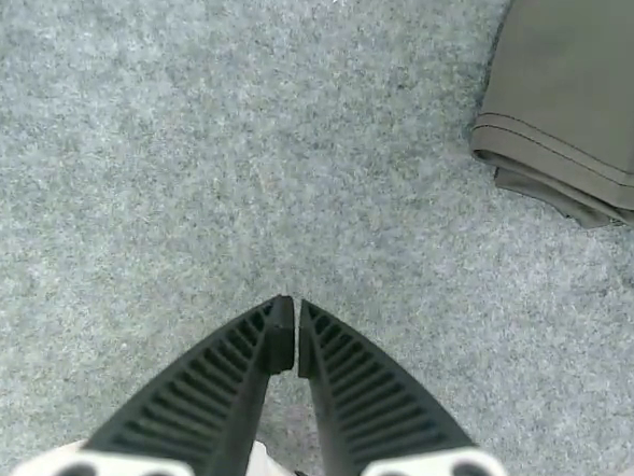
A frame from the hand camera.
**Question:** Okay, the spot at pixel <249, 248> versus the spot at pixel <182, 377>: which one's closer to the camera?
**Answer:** I'd say the spot at pixel <182, 377>.

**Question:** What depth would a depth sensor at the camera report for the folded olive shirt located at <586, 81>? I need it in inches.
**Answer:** 9.5 in or so.

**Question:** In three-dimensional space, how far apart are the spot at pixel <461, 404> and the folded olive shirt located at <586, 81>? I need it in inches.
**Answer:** Estimated: 7.1 in.

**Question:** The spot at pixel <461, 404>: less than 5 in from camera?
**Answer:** No.

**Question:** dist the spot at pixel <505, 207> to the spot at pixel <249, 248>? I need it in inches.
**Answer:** Around 5.5 in.

